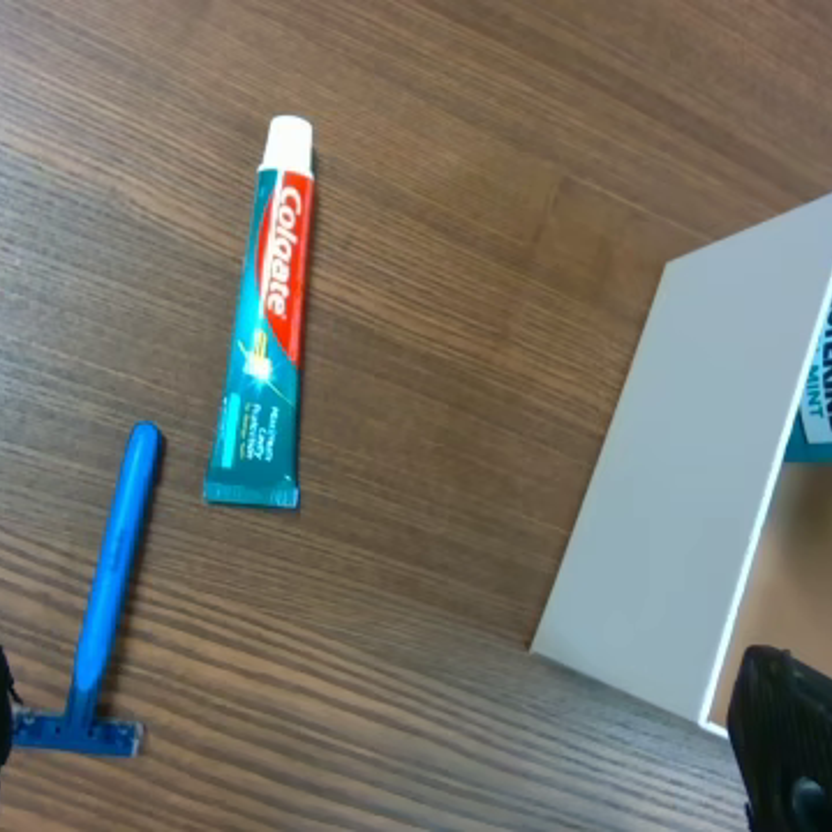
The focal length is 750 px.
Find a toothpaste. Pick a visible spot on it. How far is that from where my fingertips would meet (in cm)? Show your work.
Where the fingertips would meet: at (367, 684), depth ≈ 9.5 cm
Toothpaste: at (253, 458), depth ≈ 27.0 cm
Ahead = object depth - fingertip depth = 27.0 - 9.5 = 17.5 cm
Right of the fingertips ≈ -4.3 cm
Down from the fingertips ≈ -1.9 cm
Distance = √(ahead² + right² + down²) = √(17.5² + (-4.3)² + (-1.9)²) = 18.1 cm
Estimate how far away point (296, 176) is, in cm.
27.5
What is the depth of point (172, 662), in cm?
26.6
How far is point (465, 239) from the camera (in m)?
0.314
